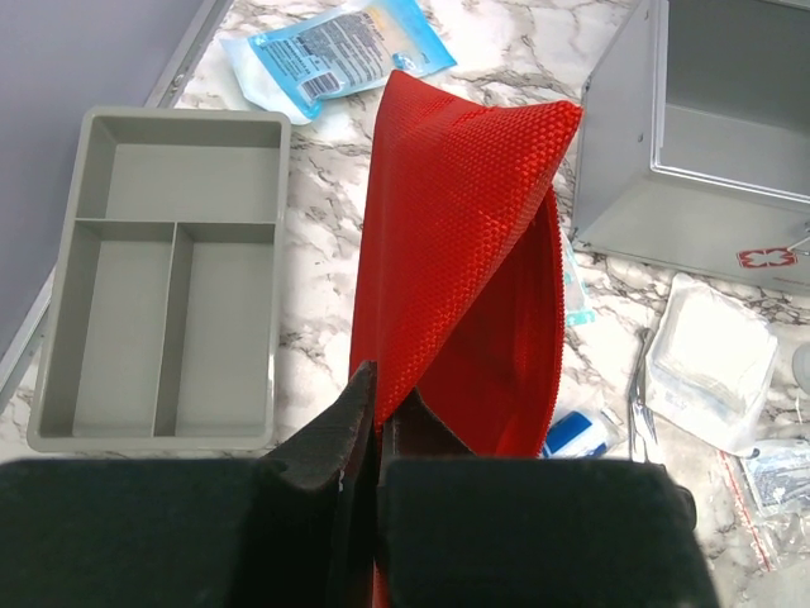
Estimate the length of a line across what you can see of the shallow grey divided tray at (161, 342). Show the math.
Actual size: about 23.6 cm
Edge pixels: (149, 449), (169, 111)
Size in pixels = sqrt((169 - 149)^2 + (449 - 111)^2) = 339 px
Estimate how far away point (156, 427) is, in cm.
30.3
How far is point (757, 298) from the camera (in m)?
0.392
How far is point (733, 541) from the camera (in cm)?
34.1
